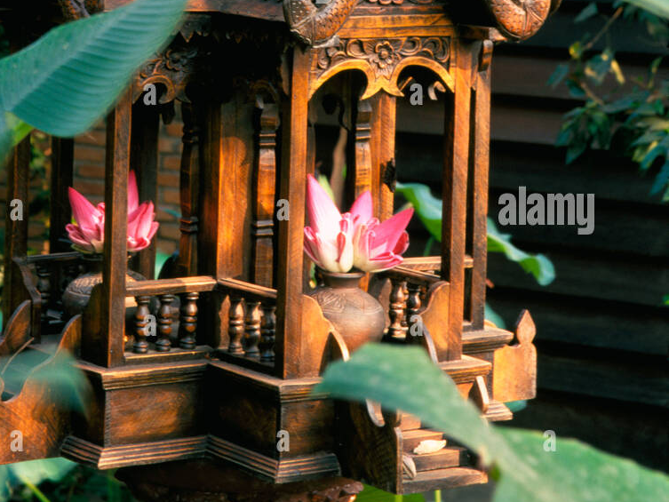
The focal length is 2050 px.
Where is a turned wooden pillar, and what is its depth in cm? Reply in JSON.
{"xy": [457, 195], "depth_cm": 183.0}
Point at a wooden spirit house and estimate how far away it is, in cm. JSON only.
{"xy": [250, 85], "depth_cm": 178.0}
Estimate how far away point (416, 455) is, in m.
1.72
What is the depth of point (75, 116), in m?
0.88
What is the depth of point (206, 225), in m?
1.84
